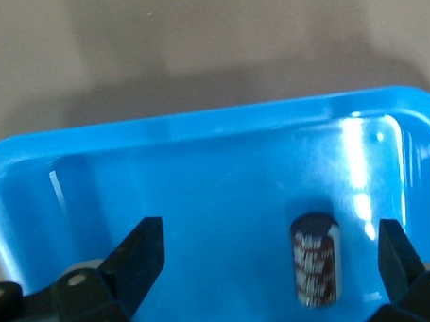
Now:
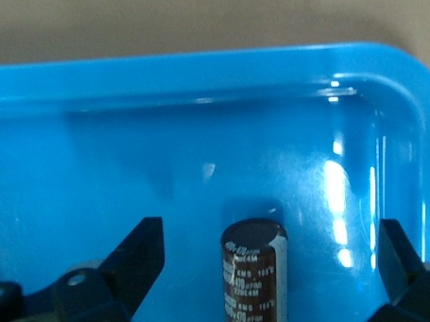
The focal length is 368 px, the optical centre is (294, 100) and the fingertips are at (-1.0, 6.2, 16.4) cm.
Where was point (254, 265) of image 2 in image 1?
[319, 249]
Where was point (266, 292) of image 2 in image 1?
[327, 268]
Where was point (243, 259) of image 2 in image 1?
[310, 245]
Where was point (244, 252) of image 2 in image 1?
[310, 240]
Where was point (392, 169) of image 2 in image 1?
[417, 170]
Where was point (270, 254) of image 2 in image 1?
[329, 241]
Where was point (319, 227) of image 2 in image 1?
[361, 216]
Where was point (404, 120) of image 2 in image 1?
[423, 137]
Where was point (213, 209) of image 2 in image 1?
[280, 207]
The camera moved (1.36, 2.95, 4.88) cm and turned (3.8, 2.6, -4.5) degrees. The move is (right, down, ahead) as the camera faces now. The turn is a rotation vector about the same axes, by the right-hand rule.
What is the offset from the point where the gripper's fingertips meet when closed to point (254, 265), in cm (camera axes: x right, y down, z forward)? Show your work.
Match in image 1: (319, 249)
Lens distortion: small
Corrected for the turn = (319, 249) rotated by (-3.8, -2.6, 4.5) degrees = (290, 279)
Shift in x = 290 - 254 = 36 px
Pixels from centre = 290 - 294 = -4 px
Depth = (focal length * move right - pixels from centre * move ahead) / shift = (368 * 1.36 - (-4) * 4.88) / 36 = (500.48 - (-19.52)) / 36 = 520 / 36 = 14.4 cm
Right of the camera = (x - centre x) * depth / focal length = (254 - 294) * 14.4 / 368 = -1.6 cm
Down from the camera = (y - centre y) * depth / focal length = (265 - 100) * 14.4 / 368 = 6.5 cm
Offset = (right, down, depth) - fingertips = (-1.6, 6.5, 14.4) - (-1.0, 6.2, 16.4) = (-0.6, 0.3, -2.0) cm
Is that point where the fingertips would close? yes
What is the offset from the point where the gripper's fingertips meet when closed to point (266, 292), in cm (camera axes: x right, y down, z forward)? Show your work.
Match in image 1: (327, 268)
Lens distortion: small
Corrected for the turn = (327, 268) rotated by (-3.8, -2.6, 4.5) degrees = (296, 300)
Shift in x = 296 - 266 = 30 px
Pixels from centre = 296 - 294 = 2 px
Depth = (focal length * move right - pixels from centre * move ahead) / shift = (368 * 1.36 - 2 * 4.88) / 30 = (500.48 - 9.76) / 30 = 490.72 / 30 = 16.4 cm
Right of the camera = (x - centre x) * depth / focal length = (266 - 294) * 16.4 / 368 = -1.2 cm
Down from the camera = (y - centre y) * depth / focal length = (292 - 100) * 16.4 / 368 = 8.6 cm
Offset = (right, down, depth) - fingertips = (-1.2, 8.6, 16.4) - (-1.0, 6.2, 16.4) = (-0.2, 2.4, 0.0) cm
Is that point where the fingertips would close? no
